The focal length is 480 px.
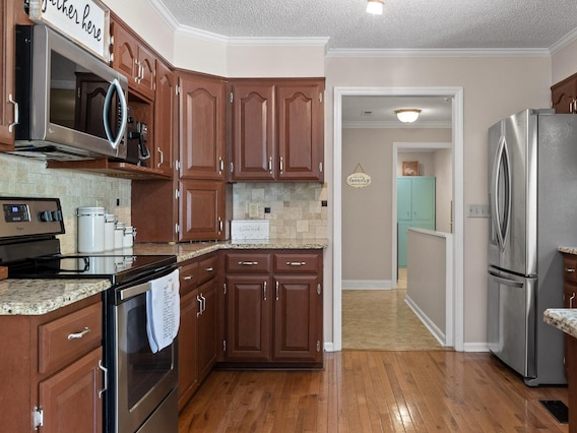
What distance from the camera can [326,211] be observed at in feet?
12.9

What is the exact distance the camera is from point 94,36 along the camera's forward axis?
2217 millimetres

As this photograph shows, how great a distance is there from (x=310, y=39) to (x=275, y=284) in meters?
1.88

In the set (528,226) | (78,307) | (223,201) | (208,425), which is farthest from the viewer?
(223,201)

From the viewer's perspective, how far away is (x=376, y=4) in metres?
2.73

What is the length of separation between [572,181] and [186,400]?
275 centimetres

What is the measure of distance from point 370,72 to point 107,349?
10.2ft

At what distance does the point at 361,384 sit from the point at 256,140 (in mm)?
1898

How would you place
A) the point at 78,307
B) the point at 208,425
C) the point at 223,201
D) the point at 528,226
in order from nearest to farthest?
the point at 78,307 → the point at 208,425 → the point at 528,226 → the point at 223,201

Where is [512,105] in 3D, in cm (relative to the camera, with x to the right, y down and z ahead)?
(184, -91, 391)

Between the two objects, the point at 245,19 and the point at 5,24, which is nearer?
the point at 5,24

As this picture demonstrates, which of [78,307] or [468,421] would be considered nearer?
[78,307]

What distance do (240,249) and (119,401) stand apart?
5.75ft

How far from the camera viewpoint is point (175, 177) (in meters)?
3.39

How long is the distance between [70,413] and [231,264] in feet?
6.52

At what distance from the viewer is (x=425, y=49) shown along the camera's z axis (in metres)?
3.89

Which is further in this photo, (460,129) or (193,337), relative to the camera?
(460,129)

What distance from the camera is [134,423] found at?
6.02 feet

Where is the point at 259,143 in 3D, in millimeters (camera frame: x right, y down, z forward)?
(-220, -552, 3660)

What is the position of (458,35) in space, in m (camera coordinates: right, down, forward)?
(1.28, -1.37, 3.60)

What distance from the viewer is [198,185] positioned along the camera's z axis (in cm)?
351

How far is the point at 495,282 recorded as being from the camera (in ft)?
11.9

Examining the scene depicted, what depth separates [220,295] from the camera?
11.1 ft
